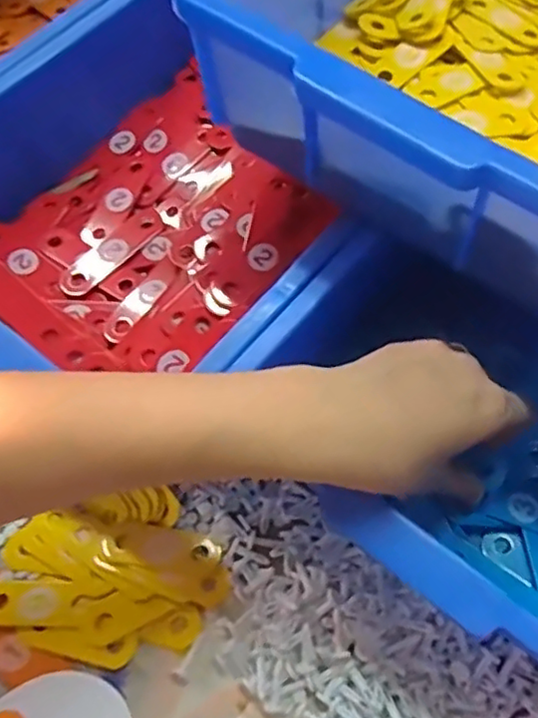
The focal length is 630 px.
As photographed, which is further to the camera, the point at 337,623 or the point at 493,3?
the point at 493,3

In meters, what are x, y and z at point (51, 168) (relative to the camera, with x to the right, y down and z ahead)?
(-0.146, -0.134, 0.476)

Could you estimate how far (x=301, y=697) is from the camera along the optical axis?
0.330m

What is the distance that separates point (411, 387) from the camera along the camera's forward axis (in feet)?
0.854

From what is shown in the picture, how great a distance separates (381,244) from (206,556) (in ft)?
0.658

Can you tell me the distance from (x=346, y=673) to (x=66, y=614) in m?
0.154

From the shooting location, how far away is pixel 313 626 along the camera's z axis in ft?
1.108

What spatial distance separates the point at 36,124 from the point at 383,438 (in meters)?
0.336

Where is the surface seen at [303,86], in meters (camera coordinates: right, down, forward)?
(0.017, -0.115, 0.265)

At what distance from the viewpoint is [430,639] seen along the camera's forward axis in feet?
1.027

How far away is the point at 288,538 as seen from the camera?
36.3 centimetres

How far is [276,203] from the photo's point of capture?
416 mm

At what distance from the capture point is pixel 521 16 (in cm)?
37.9

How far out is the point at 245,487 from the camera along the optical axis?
0.386 m

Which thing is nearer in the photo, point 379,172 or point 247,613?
point 379,172

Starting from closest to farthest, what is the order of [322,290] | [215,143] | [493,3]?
1. [322,290]
2. [493,3]
3. [215,143]

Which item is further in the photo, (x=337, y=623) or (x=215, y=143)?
(x=215, y=143)

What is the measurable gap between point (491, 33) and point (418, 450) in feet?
0.882

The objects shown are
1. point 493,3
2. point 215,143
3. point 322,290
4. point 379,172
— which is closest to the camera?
point 379,172

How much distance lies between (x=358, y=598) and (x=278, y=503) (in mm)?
72

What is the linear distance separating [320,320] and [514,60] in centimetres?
20.0

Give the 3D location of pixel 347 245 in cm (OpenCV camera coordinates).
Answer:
(4.6, -6.2, 34.2)

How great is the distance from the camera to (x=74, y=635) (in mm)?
359
